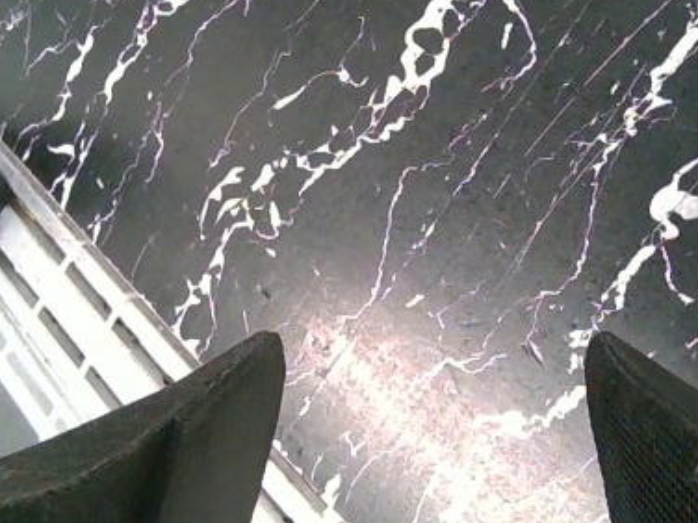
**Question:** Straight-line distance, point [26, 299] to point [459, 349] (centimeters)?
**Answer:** approx. 26.5 centimeters

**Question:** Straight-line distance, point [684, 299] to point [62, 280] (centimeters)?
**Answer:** approx. 32.0 centimeters

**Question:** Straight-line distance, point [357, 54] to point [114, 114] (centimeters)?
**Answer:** approx. 15.3 centimeters

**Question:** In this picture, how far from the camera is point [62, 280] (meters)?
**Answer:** approx. 0.414 meters

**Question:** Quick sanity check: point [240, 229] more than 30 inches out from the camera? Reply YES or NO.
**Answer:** NO

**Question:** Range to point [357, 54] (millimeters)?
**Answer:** approx. 328 millimeters

